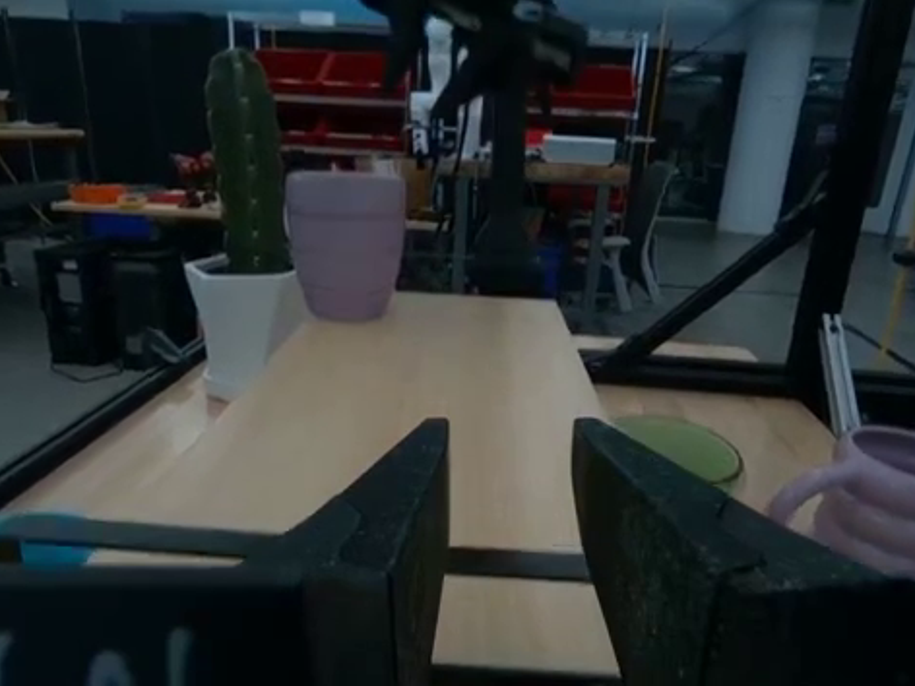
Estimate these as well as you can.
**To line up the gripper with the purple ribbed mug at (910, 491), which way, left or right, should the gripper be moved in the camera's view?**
Right

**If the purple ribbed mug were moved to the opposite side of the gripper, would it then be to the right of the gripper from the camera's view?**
No

